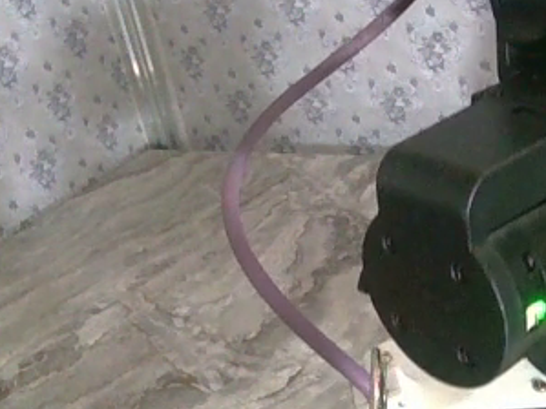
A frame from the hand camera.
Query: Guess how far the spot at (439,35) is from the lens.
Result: Looking through the camera, the spot at (439,35) is about 80.0cm away.
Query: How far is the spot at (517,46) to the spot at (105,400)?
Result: distance from the spot at (517,46) to the spot at (105,400) is roughly 40.3cm
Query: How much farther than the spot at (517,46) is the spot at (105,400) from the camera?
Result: With the spot at (517,46) set to zero depth, the spot at (105,400) sits at 29.3cm.
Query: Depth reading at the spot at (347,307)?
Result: The camera sees the spot at (347,307) at a depth of 55.8cm.
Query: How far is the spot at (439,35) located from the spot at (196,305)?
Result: The distance from the spot at (439,35) to the spot at (196,305) is 42.0cm.
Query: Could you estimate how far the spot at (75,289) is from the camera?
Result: From the viewpoint of this photo, the spot at (75,289) is 68.2cm away.
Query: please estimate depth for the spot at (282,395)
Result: Looking through the camera, the spot at (282,395) is about 48.6cm away.
